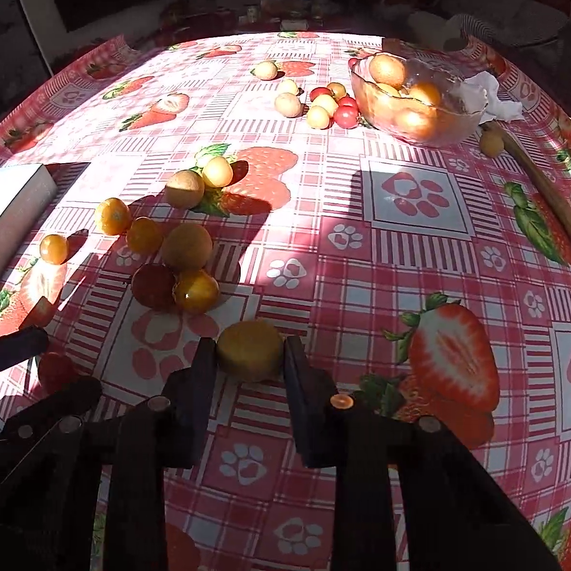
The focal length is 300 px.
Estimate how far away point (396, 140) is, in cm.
20.6
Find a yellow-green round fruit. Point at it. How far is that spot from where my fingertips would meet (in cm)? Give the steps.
Where the fingertips would meet: pixel (249, 354), depth ≈ 12.9 cm
Yellow-green round fruit: pixel (251, 351), depth ≈ 11.0 cm
Forward = object depth − fingertip depth = 11.0 − 12.9 = -1.9 cm
Right of the fingertips ≈ 0.0 cm
Down from the fingertips ≈ -0.7 cm
Straight-line distance = √(forward² + right² + down²) = √((-1.9)² + 0.0² + (-0.7)²) = 2.0 cm
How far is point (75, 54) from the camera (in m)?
1.497
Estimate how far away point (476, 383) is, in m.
0.101
